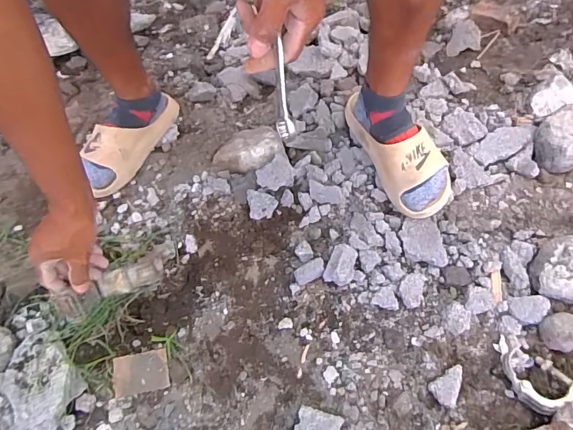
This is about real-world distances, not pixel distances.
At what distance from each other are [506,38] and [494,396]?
0.74m

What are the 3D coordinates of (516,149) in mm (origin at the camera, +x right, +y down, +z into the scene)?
(419, -120, 750)

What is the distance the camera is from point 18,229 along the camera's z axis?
79.1cm

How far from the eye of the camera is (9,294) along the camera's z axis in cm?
70.3

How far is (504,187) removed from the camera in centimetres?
73.5

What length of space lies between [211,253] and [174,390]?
0.703 feet

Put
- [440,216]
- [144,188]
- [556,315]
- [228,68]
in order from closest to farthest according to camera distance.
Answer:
[556,315] < [440,216] < [144,188] < [228,68]

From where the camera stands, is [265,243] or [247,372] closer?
[247,372]

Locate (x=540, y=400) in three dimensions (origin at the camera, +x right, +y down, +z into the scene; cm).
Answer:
(34.1, 24.9, 54.8)

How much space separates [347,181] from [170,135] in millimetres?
392

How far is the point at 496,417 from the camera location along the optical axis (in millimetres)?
576

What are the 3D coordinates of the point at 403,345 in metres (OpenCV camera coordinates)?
(0.176, 0.196, 0.627)

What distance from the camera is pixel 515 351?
606 mm

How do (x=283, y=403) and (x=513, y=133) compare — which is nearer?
(x=283, y=403)

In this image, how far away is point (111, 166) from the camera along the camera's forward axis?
808mm

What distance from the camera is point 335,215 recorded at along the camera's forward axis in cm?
73.4

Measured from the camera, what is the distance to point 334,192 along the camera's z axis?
0.74 m

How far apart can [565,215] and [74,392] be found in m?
0.82

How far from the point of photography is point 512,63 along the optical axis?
0.86 m

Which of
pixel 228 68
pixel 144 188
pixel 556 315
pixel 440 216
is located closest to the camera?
pixel 556 315

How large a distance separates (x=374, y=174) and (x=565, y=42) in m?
0.55

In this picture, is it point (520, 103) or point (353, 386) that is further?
point (520, 103)

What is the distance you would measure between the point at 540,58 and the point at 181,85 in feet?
2.61
